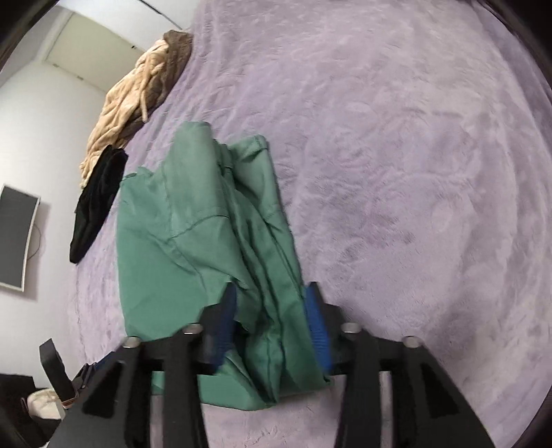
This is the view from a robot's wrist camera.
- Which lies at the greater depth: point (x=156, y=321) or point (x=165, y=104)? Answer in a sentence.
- Point (x=165, y=104) sits farther back.
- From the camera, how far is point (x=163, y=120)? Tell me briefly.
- 41.4 centimetres, roughly.
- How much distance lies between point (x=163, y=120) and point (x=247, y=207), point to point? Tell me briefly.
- Somewhere around 42.2 centimetres.
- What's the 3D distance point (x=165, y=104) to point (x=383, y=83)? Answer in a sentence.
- I get 52.1 centimetres.
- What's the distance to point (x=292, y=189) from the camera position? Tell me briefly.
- About 18.3 centimetres from the camera.
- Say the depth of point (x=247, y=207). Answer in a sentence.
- I'd estimate 17.7 centimetres.
